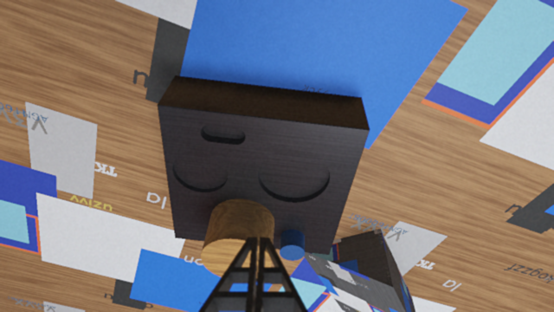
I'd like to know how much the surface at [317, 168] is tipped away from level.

0°

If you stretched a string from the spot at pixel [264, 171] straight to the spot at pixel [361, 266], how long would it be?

15 cm

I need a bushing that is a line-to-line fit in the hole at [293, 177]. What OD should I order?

5 cm

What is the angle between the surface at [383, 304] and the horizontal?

36°

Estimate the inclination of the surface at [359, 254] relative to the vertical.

0°

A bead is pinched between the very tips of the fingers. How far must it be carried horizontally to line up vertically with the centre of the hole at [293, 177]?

7 cm

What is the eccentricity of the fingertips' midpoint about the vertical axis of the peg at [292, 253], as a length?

14 cm

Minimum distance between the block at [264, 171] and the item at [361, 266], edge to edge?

3 cm

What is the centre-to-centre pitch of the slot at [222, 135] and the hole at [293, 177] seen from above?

6 cm

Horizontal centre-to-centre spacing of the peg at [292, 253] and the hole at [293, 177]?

7 cm

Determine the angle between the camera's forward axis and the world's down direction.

39°

